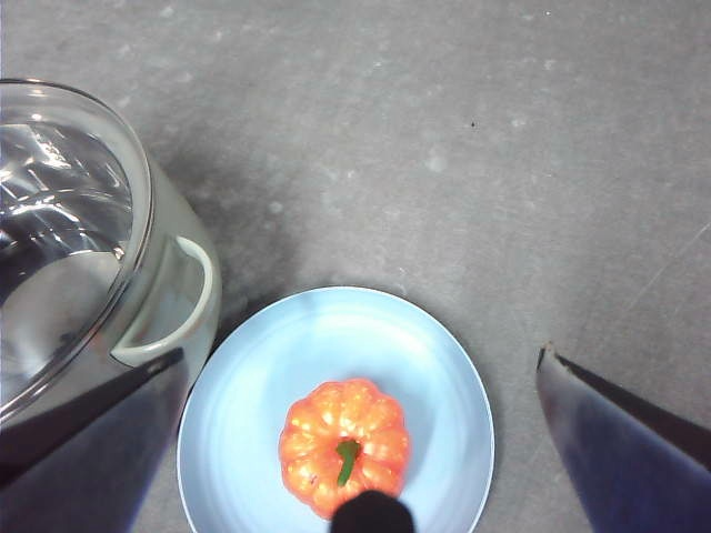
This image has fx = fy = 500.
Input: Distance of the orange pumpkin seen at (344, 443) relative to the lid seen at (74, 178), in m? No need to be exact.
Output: 0.26
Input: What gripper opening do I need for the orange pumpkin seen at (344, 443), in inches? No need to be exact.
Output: 3
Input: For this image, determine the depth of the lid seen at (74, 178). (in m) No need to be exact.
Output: 0.35
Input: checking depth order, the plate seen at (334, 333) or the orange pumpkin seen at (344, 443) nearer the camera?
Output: orange pumpkin
